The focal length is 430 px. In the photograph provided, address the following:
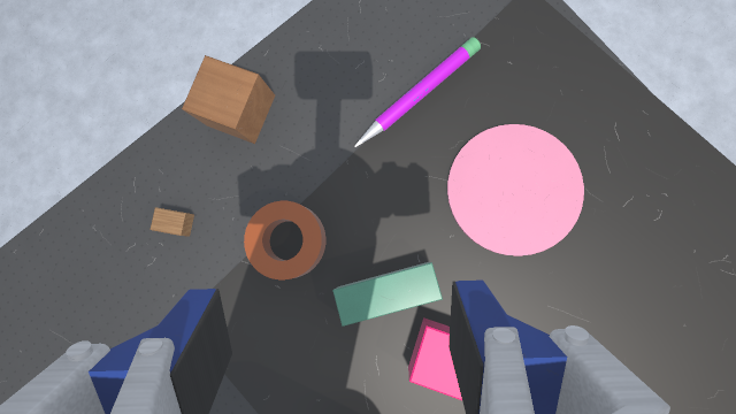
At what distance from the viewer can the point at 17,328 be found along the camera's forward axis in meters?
0.358

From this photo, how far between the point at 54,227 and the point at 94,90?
4.022 ft

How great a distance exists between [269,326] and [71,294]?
0.172 metres

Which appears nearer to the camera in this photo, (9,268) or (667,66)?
(9,268)

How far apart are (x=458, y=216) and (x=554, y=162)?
0.086 metres

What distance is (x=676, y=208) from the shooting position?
326mm

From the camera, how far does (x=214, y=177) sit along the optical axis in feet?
1.176

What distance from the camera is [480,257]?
13.12 inches

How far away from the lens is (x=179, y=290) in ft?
1.149

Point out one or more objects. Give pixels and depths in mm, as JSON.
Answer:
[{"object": "marker", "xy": [422, 89], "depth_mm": 340}, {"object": "coaster", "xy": [515, 190], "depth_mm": 333}, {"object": "block", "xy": [386, 293], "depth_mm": 302}]

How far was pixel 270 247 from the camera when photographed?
1.137 feet

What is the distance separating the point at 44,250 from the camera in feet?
1.192

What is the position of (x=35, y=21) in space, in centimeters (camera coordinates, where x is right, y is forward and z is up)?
(-109.7, 140.2, 61.2)

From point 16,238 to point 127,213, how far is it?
0.330 ft

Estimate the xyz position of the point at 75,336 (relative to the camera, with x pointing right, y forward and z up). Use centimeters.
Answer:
(-24.3, 35.3, -10.7)

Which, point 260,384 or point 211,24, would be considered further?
point 211,24

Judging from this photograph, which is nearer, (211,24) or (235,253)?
(235,253)

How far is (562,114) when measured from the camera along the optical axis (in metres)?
0.340
